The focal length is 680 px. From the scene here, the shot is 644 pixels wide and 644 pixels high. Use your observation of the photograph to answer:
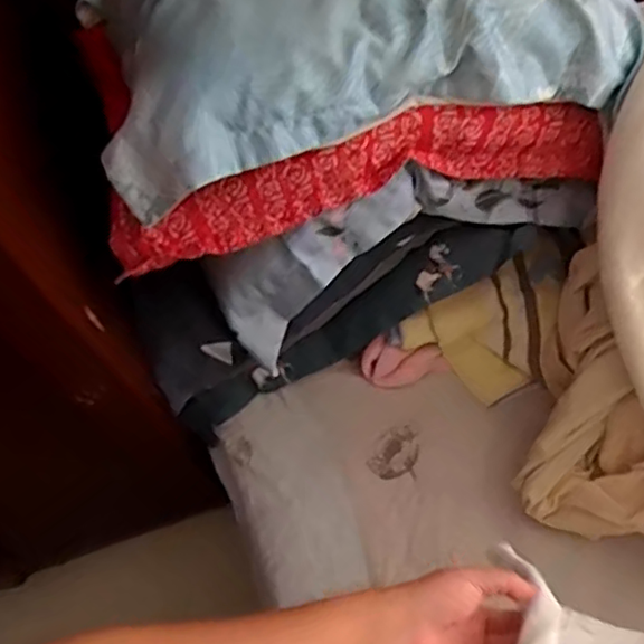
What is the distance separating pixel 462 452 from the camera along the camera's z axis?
982mm

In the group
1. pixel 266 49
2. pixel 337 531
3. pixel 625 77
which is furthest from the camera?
pixel 337 531

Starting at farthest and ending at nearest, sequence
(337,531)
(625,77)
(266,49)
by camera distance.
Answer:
(337,531) > (625,77) > (266,49)

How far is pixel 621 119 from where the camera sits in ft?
2.60

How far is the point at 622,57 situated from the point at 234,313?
58.0 centimetres

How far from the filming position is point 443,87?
78.3 centimetres

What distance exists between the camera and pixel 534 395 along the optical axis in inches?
39.31

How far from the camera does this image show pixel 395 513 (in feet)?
3.19

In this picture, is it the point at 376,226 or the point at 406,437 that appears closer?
the point at 376,226

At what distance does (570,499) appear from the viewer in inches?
33.93

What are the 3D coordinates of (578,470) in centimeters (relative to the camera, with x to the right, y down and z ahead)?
(33.9, 19.6, 86.1)

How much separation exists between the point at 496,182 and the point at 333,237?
22.7 cm

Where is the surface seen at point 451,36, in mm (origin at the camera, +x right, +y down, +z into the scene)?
(141, -308, 747)

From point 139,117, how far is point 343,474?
22.08 inches

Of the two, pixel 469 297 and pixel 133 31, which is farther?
pixel 469 297

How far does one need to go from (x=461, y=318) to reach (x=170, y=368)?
0.43 metres

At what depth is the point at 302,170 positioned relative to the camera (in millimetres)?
801

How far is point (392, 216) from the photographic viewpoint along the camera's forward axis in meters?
0.86

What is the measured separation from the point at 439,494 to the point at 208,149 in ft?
1.87

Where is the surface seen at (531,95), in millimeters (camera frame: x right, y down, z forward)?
(247, -265, 796)

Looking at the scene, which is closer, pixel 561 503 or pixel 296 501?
pixel 561 503

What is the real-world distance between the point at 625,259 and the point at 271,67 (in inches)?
17.30

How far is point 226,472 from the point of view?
43.06 inches
